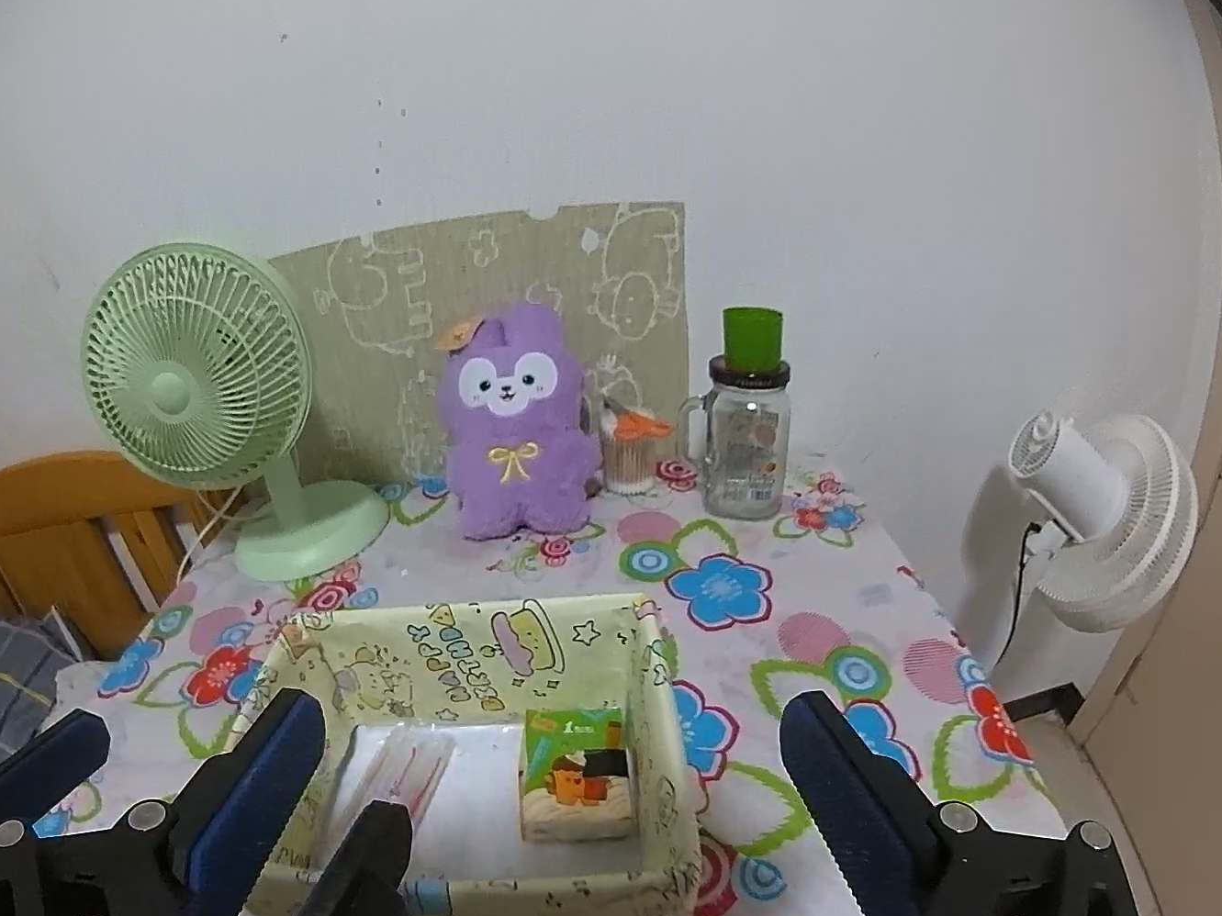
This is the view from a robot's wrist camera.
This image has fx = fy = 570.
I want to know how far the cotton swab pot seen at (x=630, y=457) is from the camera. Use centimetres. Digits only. 53.6
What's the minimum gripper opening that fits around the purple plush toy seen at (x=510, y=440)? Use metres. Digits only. 0.124
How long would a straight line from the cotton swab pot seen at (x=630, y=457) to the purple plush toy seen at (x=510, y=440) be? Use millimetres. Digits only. 123
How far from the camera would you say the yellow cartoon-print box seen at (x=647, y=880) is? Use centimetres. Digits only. 15.4
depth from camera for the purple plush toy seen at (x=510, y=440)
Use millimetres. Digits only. 484
